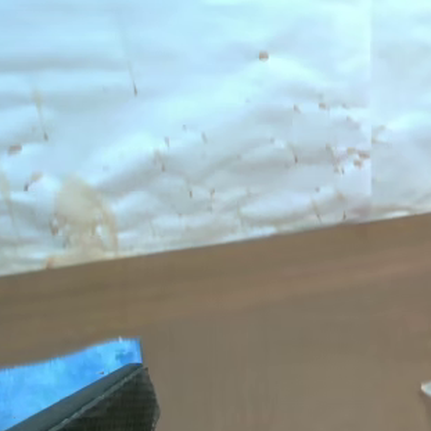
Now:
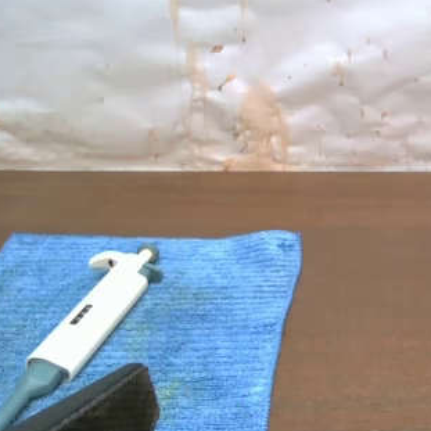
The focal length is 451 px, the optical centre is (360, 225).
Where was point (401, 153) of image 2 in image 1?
[236, 223]
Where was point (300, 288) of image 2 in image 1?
hidden
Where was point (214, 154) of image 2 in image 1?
[31, 253]
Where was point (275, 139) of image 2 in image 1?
[100, 228]
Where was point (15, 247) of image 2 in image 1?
out of view
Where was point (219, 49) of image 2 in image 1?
[17, 149]
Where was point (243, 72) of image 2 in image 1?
[50, 170]
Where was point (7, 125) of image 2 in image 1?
out of view
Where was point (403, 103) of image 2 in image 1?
[230, 179]
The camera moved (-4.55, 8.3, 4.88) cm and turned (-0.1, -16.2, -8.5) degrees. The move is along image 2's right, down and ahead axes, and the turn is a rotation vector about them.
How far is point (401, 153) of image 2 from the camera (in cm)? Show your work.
Match in image 1: (236, 223)
Lens distortion: small
Corrected for the turn = (236, 223) rotated by (0.1, 16.2, 8.5) degrees = (368, 214)
Disparity in y = 214 - 153 = 61 px
Pixels from centre = 214 - 225 = -11 px
Depth = (focal length * move down - pixels from centre * move ahead) / disparity = (451 * 8.3 - (-11) * 4.88) / 61 = (3743.3 - (-53.68)) / 61 = 3796.98 / 61 = 62.2 cm
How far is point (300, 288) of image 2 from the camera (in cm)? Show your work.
Match in image 1: hidden, so can't triangulate
Estimated depth ≈ 40.1 cm
